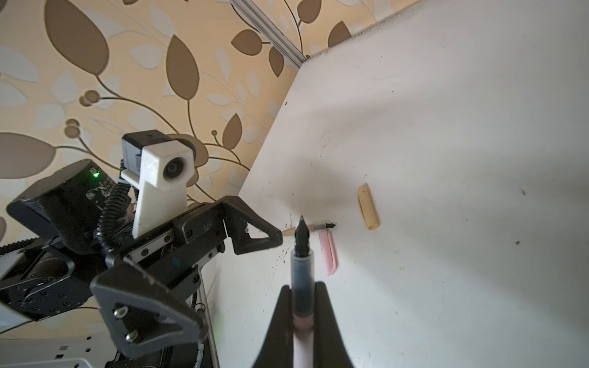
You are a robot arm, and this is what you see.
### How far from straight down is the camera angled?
58°.

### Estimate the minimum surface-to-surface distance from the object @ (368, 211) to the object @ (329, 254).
2 inches.

